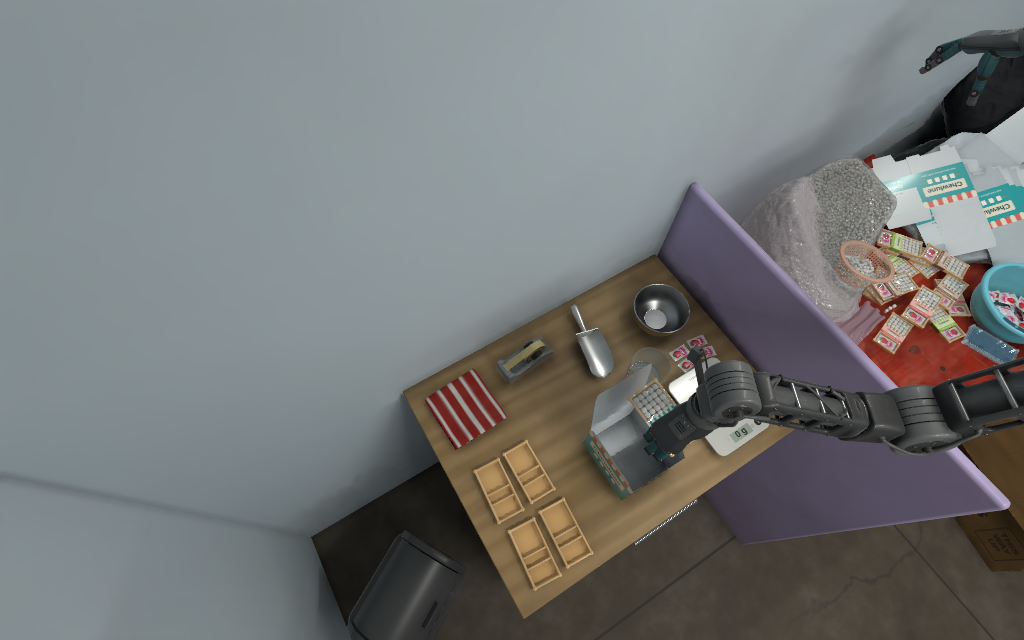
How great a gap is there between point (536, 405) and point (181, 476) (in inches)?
31.91

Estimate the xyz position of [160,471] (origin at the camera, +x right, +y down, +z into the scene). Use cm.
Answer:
(-70.3, 30.3, 103.0)

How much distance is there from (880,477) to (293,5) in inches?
55.84

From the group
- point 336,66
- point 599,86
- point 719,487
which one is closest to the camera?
point 336,66

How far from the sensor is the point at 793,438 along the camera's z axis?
139.5 cm

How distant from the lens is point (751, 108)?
3.769 ft

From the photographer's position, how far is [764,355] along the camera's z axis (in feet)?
4.38

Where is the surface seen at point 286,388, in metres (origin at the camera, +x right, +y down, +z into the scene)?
(-0.454, 0.138, 1.036)

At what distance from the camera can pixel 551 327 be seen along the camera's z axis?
1.44 meters

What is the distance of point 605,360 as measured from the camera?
1.39 metres

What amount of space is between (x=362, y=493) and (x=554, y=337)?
1.03 meters

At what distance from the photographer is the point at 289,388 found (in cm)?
104.2

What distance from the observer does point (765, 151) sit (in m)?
1.39

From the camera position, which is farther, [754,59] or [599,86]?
[754,59]

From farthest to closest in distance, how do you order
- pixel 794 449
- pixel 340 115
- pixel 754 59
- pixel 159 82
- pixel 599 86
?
pixel 794 449 > pixel 754 59 > pixel 599 86 > pixel 340 115 > pixel 159 82

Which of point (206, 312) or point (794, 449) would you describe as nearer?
point (206, 312)

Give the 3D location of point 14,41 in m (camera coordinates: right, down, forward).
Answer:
(-0.390, -0.218, 0.404)

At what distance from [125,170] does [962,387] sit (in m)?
1.18

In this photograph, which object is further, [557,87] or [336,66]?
[557,87]

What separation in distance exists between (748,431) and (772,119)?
2.523 ft

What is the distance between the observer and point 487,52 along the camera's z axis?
650mm

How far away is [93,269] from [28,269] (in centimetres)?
5.5

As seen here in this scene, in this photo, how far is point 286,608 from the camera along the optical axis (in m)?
1.49
